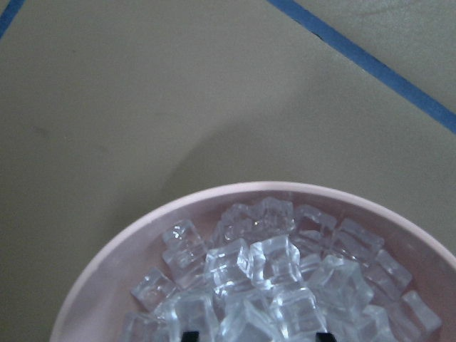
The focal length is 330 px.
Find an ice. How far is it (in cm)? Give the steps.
Position in the image: (229, 268)
Opposite edges: (205, 277), (252, 261)
Apparent span = √((252 - 205)² + (277 - 261)²) = 50 px
True span ≈ 2.6 cm
Distance = focal length × true span / apparent span = 330 × 2.6 / 50 = 17.2 cm
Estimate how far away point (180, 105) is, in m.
0.231
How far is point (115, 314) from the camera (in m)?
0.187
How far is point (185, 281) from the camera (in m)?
0.179
